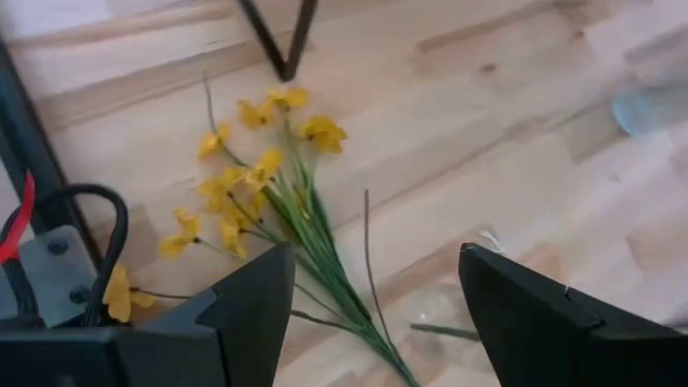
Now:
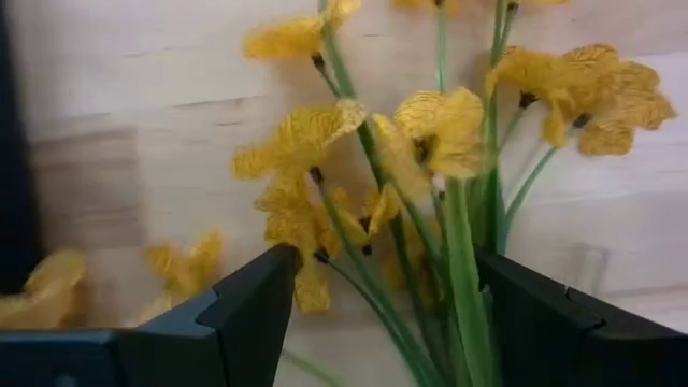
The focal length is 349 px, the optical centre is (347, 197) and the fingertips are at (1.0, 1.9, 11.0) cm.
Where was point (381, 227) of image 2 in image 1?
[263, 209]
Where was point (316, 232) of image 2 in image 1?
[233, 214]
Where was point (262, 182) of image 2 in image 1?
[206, 198]
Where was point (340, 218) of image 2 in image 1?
[245, 210]
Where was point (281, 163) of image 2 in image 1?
[213, 190]
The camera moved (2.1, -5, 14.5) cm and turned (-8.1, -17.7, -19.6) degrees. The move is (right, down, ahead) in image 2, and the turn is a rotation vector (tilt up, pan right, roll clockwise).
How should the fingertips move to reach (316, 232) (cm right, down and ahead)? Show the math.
Match in image 1: (233, 214)
Lens distortion: small
Corrected for the turn = (233, 214) rotated by (8.1, 17.7, 19.6) degrees = (351, 146)
Shift in y = 146 - 232 = -86 px
Pixels from centre = 146 - 197 = -51 px
Depth = (focal length * move down - pixels from centre * move ahead) / shift = (349 * (-5) - (-51) * 14.5) / (-86) = (-1745 - (-739.5)) / (-86) = -1005.5 / (-86) = 11.7 cm
Right of the camera = (x - centre x) * depth / focal length = (316 - 347) * 11.7 / 349 = -1.0 cm
Down from the camera = (y - centre y) * depth / focal length = (232 - 197) * 11.7 / 349 = 1.2 cm
From the fingertips = (right, down, depth) - fingertips = (-1.0, 1.2, 11.7) - (1.0, 1.9, 11.0) = (-2.0, -0.7, 0.7) cm
Would the fingertips close on that exact spot? maybe
